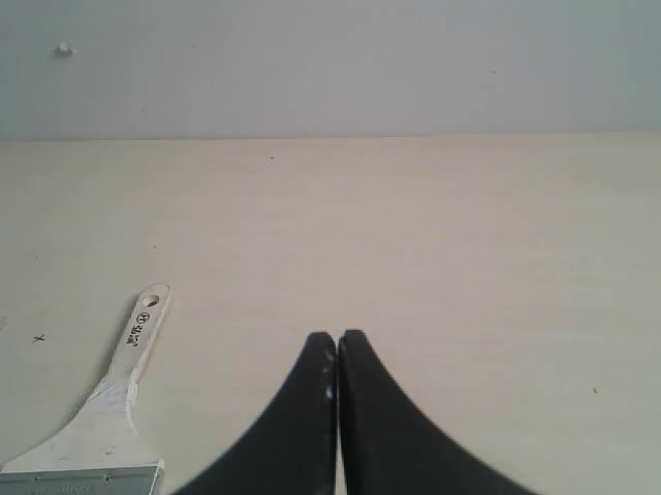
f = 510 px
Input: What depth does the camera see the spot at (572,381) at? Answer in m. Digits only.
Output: 0.333
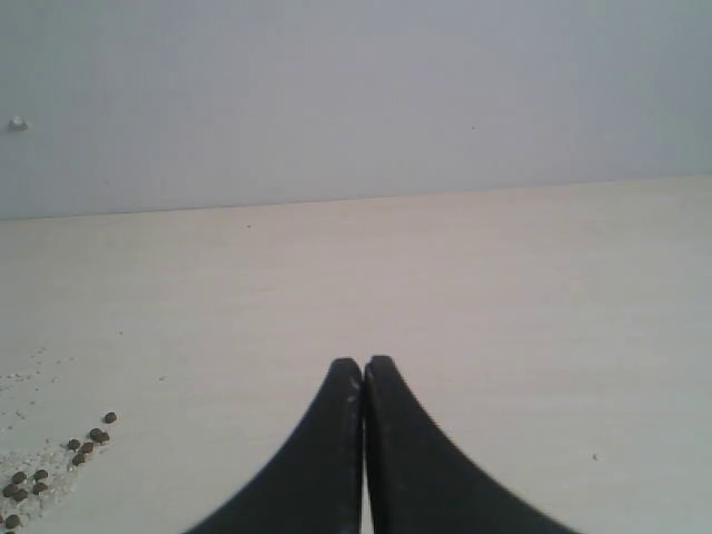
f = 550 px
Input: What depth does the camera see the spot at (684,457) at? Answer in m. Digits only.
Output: 0.330
